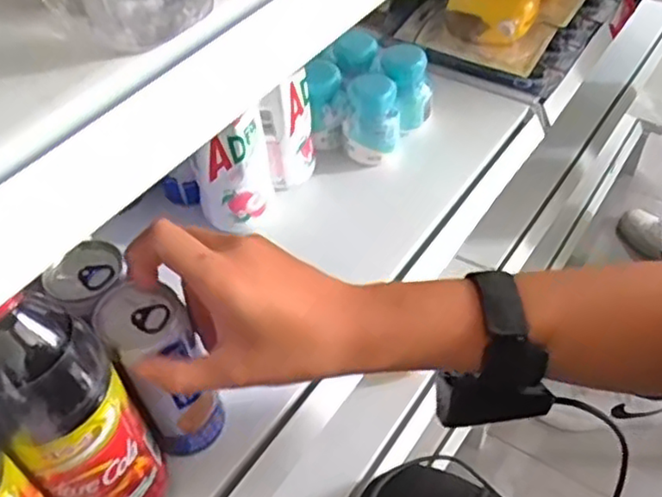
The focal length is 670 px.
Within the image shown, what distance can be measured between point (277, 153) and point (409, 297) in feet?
0.869

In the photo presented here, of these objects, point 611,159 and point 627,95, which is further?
point 611,159

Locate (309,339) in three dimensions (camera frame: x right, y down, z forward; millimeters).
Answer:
(-11, 49, 363)

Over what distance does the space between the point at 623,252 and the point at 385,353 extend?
4.327 ft

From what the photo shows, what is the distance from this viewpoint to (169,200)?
2.078 feet

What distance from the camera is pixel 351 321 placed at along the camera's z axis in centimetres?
37.4

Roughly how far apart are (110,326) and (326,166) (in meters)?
0.327

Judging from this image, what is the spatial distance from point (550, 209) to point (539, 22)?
0.503 m

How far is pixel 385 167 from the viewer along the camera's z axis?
0.652m

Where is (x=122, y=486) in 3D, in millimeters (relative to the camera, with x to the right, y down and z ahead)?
(-114, 130, 375)

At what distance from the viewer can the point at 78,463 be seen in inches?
13.74

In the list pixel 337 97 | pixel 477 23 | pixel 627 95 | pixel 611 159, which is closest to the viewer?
pixel 337 97

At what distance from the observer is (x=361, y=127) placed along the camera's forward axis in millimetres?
627

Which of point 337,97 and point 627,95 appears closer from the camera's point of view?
point 337,97

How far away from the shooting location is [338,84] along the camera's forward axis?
0.641 m

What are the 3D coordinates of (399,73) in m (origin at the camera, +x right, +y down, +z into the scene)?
(0.067, -0.171, 0.656)

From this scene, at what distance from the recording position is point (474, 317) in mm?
372

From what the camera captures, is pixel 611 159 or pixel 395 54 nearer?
pixel 395 54

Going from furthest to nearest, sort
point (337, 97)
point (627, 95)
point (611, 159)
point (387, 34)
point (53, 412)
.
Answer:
point (611, 159) > point (627, 95) > point (387, 34) > point (337, 97) > point (53, 412)

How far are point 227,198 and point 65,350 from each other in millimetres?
269

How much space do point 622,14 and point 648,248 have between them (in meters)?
0.833

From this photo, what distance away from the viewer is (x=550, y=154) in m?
1.077

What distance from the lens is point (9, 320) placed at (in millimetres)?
306
